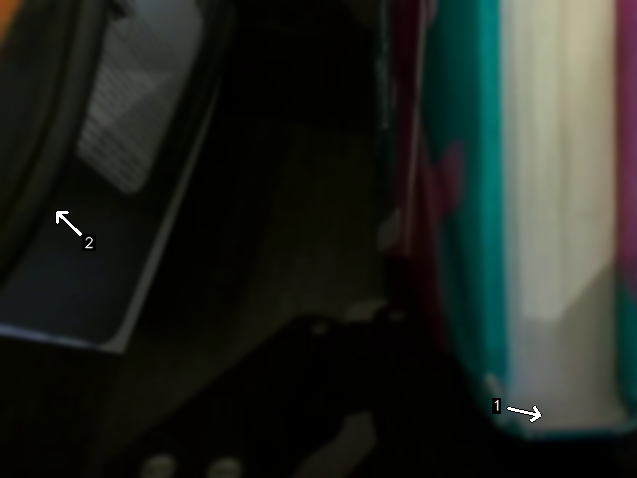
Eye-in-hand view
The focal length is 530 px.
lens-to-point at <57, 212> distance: 234 mm
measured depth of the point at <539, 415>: 73 mm
